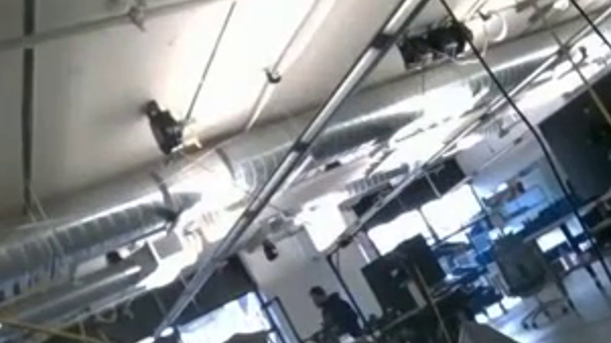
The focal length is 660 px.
Find the depth of the spot at pixel column 352, row 159. A rough figure will do. Tell me briefly.
About 5.4 m.

Which one is more in the foreground, the spot at pixel column 431, row 189 or the spot at pixel column 57, row 195? Answer in a sentence.
The spot at pixel column 57, row 195 is in front.

Now determine: the spot at pixel column 423, row 92 or the spot at pixel column 45, row 19, which is farther from the camera? Answer in a sentence.
The spot at pixel column 423, row 92 is farther.

